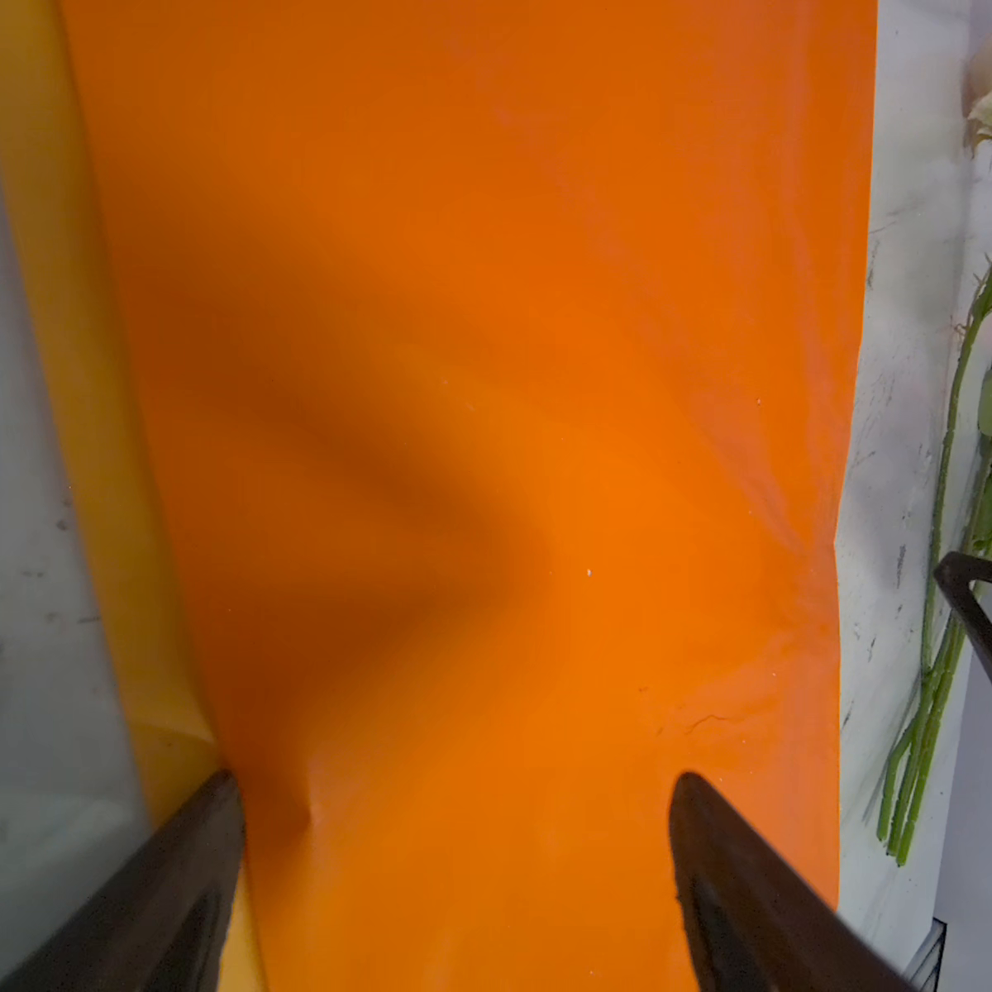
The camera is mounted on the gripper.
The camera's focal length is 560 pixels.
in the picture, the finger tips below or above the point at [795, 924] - above
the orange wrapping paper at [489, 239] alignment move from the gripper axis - right 1 centimeter, then up 8 centimeters
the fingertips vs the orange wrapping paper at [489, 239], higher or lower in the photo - lower
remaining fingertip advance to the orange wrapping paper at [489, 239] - 6 centimeters
